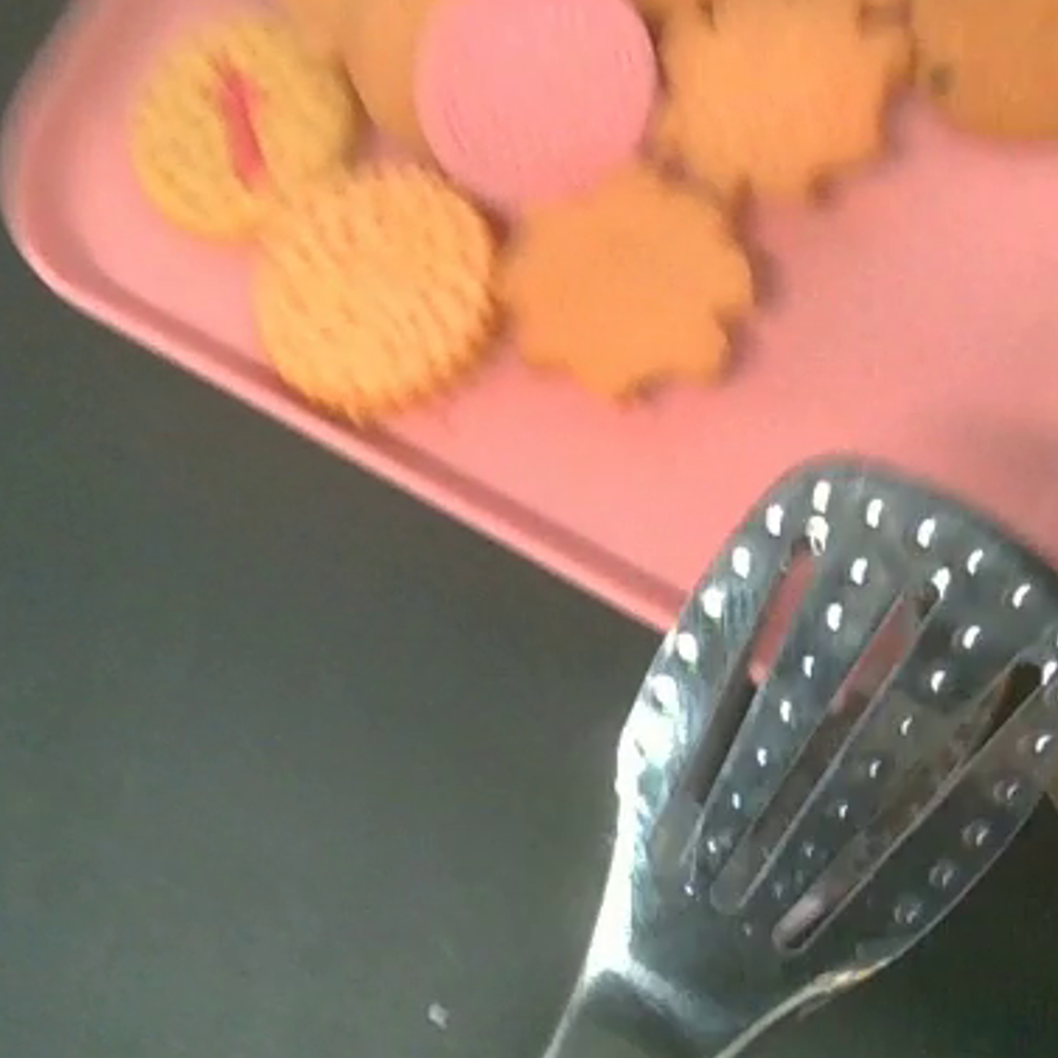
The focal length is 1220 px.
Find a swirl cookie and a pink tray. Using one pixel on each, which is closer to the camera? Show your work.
Swirl cookie: at (245, 113), depth: about 23.8 cm
Pink tray: at (1006, 282), depth: about 20.9 cm
Depths: 20.9 < 23.8
Closer: pink tray
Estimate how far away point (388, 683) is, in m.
0.224
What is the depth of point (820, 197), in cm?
21.8
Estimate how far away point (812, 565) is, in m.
0.139
